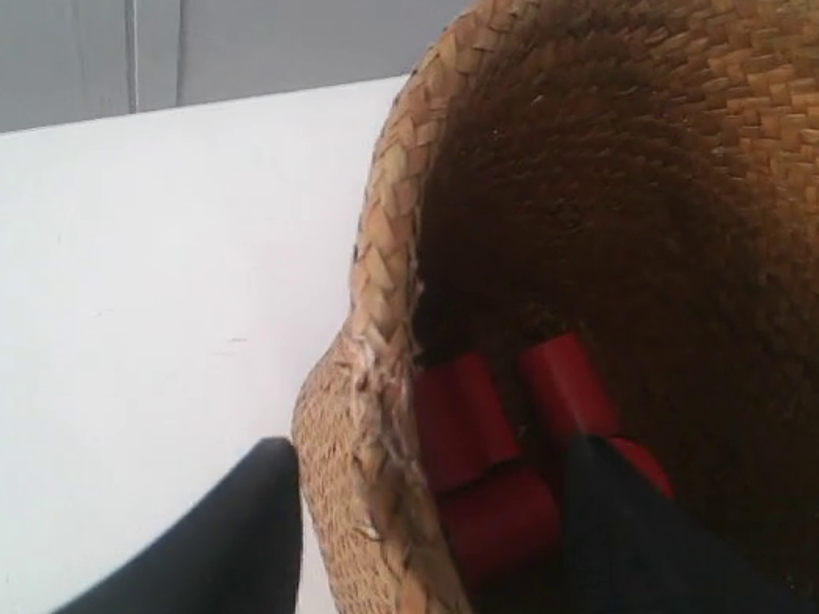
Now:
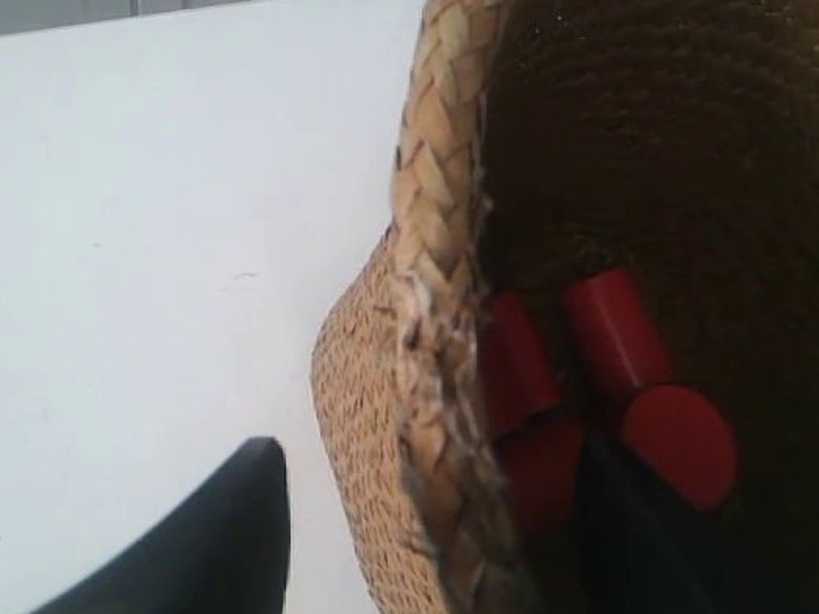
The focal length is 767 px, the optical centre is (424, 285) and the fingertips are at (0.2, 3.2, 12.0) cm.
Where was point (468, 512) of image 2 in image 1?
[401, 508]
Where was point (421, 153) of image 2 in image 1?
[370, 252]
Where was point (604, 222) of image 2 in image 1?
[555, 293]
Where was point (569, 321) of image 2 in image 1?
[527, 381]
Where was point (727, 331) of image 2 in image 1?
[665, 389]
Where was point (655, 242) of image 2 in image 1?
[599, 311]
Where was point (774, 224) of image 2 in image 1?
[697, 295]
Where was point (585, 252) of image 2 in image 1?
[540, 320]
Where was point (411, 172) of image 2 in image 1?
[363, 265]
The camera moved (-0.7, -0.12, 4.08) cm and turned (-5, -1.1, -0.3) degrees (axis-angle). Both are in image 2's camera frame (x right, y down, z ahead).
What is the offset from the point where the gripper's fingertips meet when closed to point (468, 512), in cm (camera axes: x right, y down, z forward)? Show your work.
In image 1: (401, 508)
Lens distortion: small
With the camera's turn undone = (401, 508) rotated by (5, 1.1, 0.3) degrees = (415, 437)
Shift in y = 437 - 512 = -75 px
Pixels from centre = 437 - 285 = 152 px
Depth = (focal length * move down - pixels from centre * move ahead) / shift = (767 * (-0.12) - 152 * 4.08) / (-75) = (-92.04 - 620.16) / (-75) = -712.2 / (-75) = 9.5 cm
Right of the camera = (x - centre x) * depth / focal length = (468 - 424) * 9.5 / 767 = 0.5 cm
Down from the camera = (y - centre y) * depth / focal length = (512 - 285) * 9.5 / 767 = 2.8 cm
Offset = (right, down, depth) - fingertips = (0.5, 2.8, 9.5) - (0.2, 3.2, 12.0) = (0.3, -0.4, -2.5) cm
Between the fingers? maybe
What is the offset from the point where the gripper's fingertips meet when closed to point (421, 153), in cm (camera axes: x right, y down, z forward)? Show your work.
In image 1: (370, 252)
Lens distortion: small
With the camera's turn undone = (370, 252) rotated by (5, 1.1, 0.3) degrees = (385, 184)
Shift in x = 385 - 421 = -36 px
Pixels from centre = 385 - 424 = -39 px
Depth = (focal length * move right - pixels from centre * move ahead) / shift = (767 * (-0.7) - (-39) * 4.08) / (-36) = (-536.9 - (-159.12)) / (-36) = -377.78 / (-36) = 10.5 cm
Right of the camera = (x - centre x) * depth / focal length = (421 - 424) * 10.5 / 767 = 0.0 cm
Down from the camera = (y - centre y) * depth / focal length = (153 - 285) * 10.5 / 767 = -1.8 cm
Offset = (right, down, depth) - fingertips = (0.0, -1.8, 10.5) - (0.2, 3.2, 12.0) = (-0.2, -5.0, -1.5) cm
Between the fingers? no
